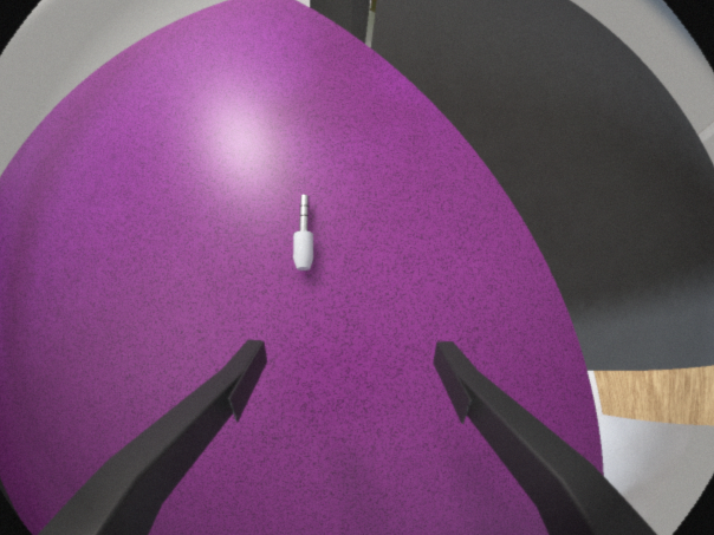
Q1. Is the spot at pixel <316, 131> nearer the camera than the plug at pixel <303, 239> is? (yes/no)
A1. no

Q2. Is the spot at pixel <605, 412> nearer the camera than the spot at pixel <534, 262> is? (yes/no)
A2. no

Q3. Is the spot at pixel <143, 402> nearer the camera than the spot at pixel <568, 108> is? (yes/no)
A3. yes

